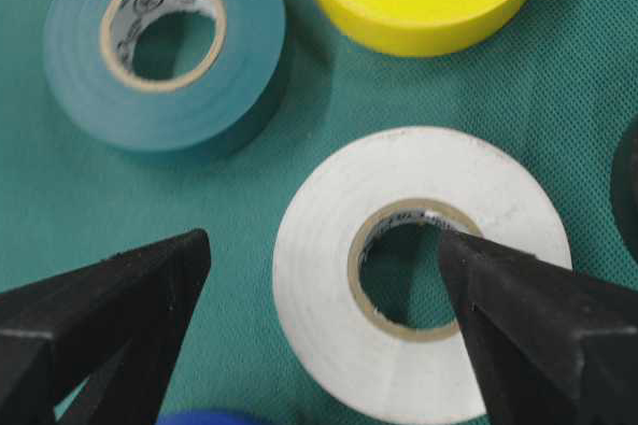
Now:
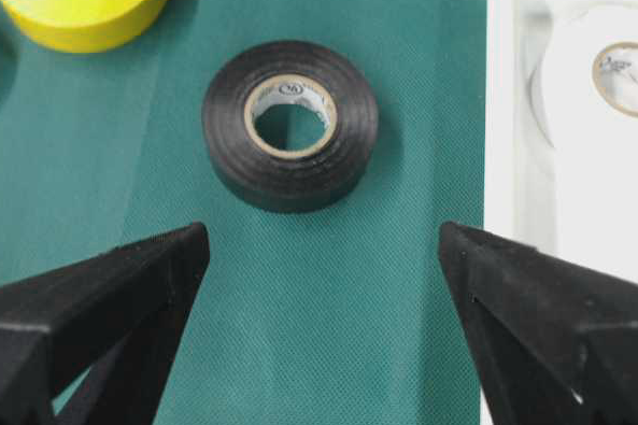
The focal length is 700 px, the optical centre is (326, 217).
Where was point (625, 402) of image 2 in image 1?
on the gripper
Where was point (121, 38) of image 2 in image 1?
[477, 35]
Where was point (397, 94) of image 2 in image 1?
out of view
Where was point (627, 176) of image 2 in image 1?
out of view
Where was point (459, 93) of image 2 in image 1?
out of view
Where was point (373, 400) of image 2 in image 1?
out of view
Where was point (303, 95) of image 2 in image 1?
out of view
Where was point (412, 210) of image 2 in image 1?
out of view
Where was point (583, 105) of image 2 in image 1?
out of view
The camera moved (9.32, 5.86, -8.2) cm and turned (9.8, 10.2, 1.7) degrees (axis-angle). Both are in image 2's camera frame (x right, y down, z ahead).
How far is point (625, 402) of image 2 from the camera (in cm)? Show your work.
In image 1: it moves with the camera, so can't triangulate
Depth by eye ≈ 7.7 cm
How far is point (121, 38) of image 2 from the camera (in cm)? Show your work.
In image 1: (477, 35)
Lens distortion: small
With the camera's turn undone = (477, 35) rotated by (-9.8, -10.2, -1.7) degrees = (344, 159)
Shift in x = 344 - 121 = 223 px
Pixels from centre = 344 - 326 = 18 px
Depth = (focal length * move right - pixels from centre * move ahead) / shift = (700 * 9.32 - 18 * (-8.2)) / 223 = (6524 - (-147.6)) / 223 = 6671.6 / 223 = 29.9 cm
